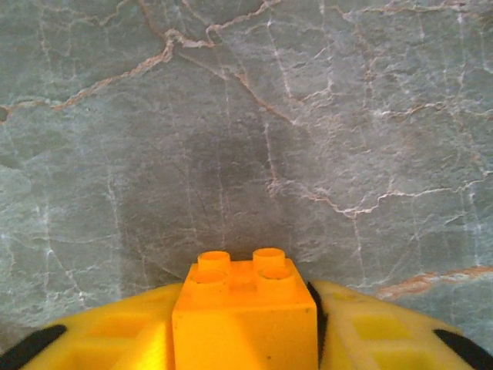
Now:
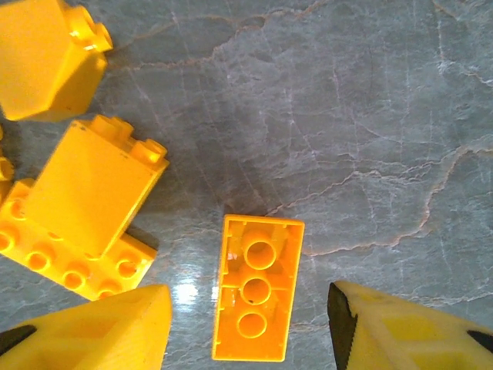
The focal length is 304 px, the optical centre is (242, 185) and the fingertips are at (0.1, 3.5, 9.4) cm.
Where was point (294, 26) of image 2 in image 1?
[50, 122]
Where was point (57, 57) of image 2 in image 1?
out of view
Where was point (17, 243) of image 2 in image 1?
out of view
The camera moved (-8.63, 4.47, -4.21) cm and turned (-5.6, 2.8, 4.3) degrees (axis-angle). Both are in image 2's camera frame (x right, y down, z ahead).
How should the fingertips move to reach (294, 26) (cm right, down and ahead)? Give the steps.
Match in image 1: (50, 122)
Lens distortion: small
Corrected for the turn = (50, 122) rotated by (5.6, -2.8, -4.3) degrees = (18, 104)
Shift in x = 18 − 294 = -276 px
Pixels from centre = 18 − 242 = -224 px
Depth = (focal length × move right − pixels from centre × move ahead) ÷ shift = (304 × (-8.63) − (-224) × (-4.21)) ÷ (-276) = (-2623.52 − 943.04) ÷ (-276) = -3566.56 ÷ (-276) = 12.9 cm
Right of the camera = (x − centre x) × depth ÷ focal length = (294 − 242) × 12.9 ÷ 304 = 2.2 cm
Down from the camera = (y − centre y) × depth ÷ focal length = (26 − 185) × 12.9 ÷ 304 = -6.7 cm
From the fingertips = (right, down, depth) − fingertips = (2.2, -6.7, 12.9) − (0.1, 3.5, 9.4) = (2.1, -10.2, 3.5) cm
Between the fingers? no
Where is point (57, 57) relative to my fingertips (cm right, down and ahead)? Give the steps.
Match in image 1: out of view, so can't triangulate
Estimated depth ≈ 9.5 cm
Right of the camera = (x − centre x) × depth ÷ focal length = (57 − 242) × 9.5 ÷ 304 = -5.8 cm
Down from the camera = (y − centre y) × depth ÷ focal length = (57 − 185) × 9.5 ÷ 304 = -4.0 cm
From the fingertips = (right, down, depth) − fingertips = (-5.8, -4.0, 9.5) − (0.1, 3.5, 9.4) = (-5.9, -7.5, 0.1) cm
Between the fingers? no
